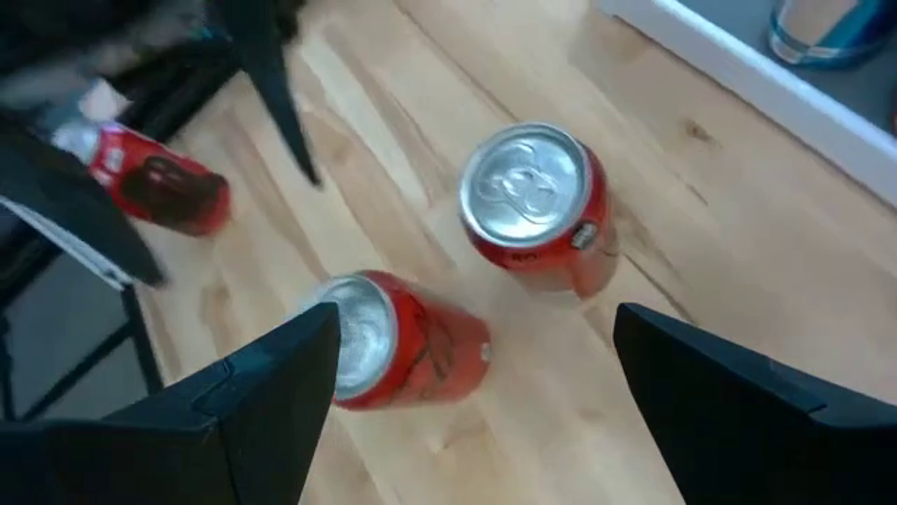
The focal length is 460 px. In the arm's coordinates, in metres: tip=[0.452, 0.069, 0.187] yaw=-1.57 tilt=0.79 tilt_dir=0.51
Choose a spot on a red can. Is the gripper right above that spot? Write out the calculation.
Red can: at (537, 218)
Where the gripper would land: (606, 369)
Error right in the image ≈ -0.004 m
Error up in the image ≈ 0.051 m
Image right, in the arm's axes = (cos(yaw), sin(yaw)) = (cos(-1.57), sin(-1.57)) = (0.001, -1.000)
Image up, in the arm's axes = (-sin(yaw), cos(yaw)) = (1.000, 0.001)
Move = error right × image right + error up × image up = -0.004 × (0.001, -1.000) + 0.051 × (1.000, 0.001) = (0.051, 0.004) m
Goal = tip + move = (0.452, 0.069) + (0.051, 0.004) = (0.503, 0.073) m
Length of the move = √(0.051² + 0.004²) = 0.051 m
Lined up (within 0.02 m)? 0.051 ≥ 0.02, so no
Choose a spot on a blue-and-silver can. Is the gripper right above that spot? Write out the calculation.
Blue-and-silver can: at (827, 32)
Where the gripper would land: (606, 369)
Error right in the image ≈ 0.120 m
Error up in the image ≈ 0.141 m
Image right, in the arm's axes = (cos(yaw), sin(yaw)) = (cos(-1.57), sin(-1.57)) = (0.001, -1.000)
Image up, in the arm's axes = (-sin(yaw), cos(yaw)) = (1.000, 0.001)
Move = error right × image right + error up × image up = 0.120 × (0.001, -1.000) + 0.141 × (1.000, 0.001) = (0.141, -0.120) m
Goal = tip + move = (0.452, 0.069) + (0.141, -0.120) = (0.593, -0.051) m
Length of the move = √(0.141² + (-0.120)²) = 0.185 m
Lined up (within 0.02 m)? 0.185 ≥ 0.02, so no
